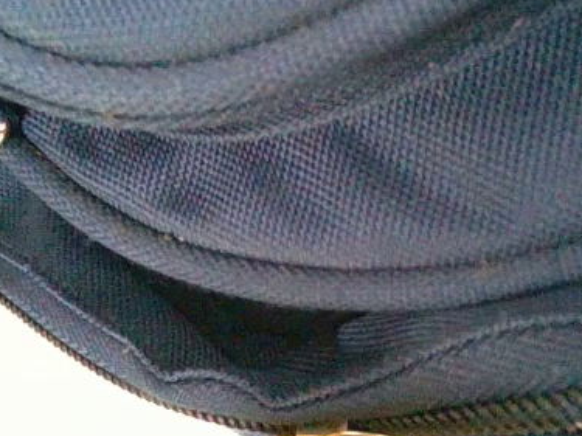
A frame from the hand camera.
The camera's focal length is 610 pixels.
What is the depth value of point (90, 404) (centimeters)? 17.5 centimeters
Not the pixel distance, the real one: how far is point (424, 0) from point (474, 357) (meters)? 0.042 meters
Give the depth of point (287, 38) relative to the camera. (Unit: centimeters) 6.6 centimeters
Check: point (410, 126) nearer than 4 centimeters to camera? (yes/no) No
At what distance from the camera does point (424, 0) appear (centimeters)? 6.1 centimeters
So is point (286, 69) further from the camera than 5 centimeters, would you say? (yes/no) Yes
